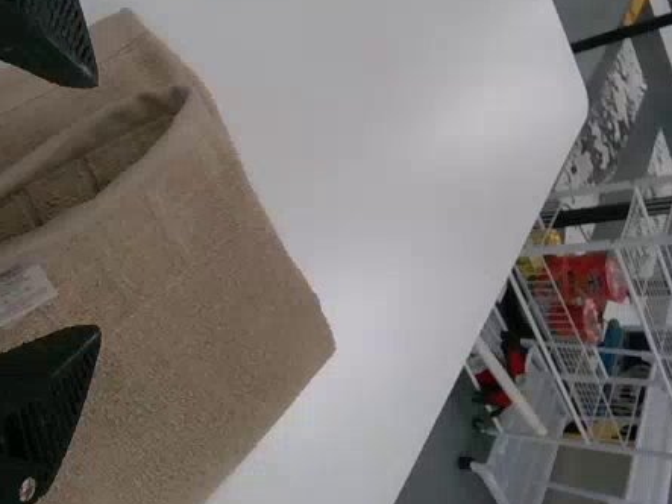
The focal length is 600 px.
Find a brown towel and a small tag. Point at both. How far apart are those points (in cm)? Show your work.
Brown towel: at (113, 185), depth ≈ 25.8 cm
Small tag: at (5, 298), depth ≈ 23.7 cm
Difference in the image plane ≈ 5.8 cm
Depth difference = 25.8 - 23.7 = 2.1 cm
Straight-line distance = √(difference in the image plane² + depth difference²) = √(5.8² + 2.1²) = 6.2 cm
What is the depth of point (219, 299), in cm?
29.4
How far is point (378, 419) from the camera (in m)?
0.426
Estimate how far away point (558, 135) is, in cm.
73.5
